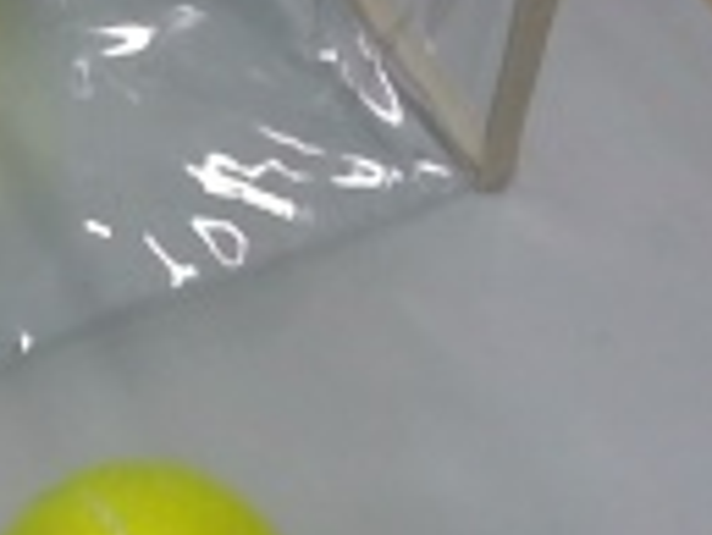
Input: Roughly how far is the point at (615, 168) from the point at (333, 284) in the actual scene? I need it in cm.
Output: 9.7 cm
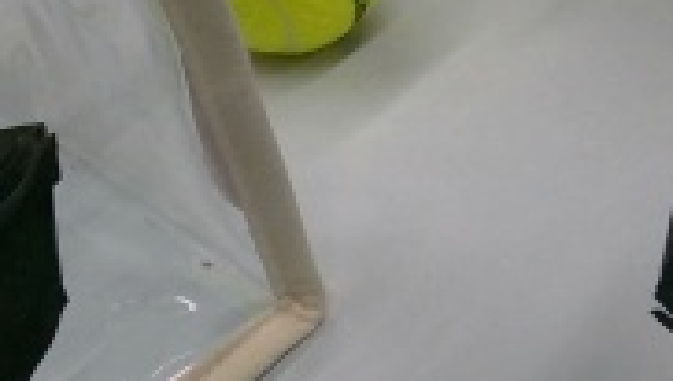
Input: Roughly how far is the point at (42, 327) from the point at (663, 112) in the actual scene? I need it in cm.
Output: 17.2 cm
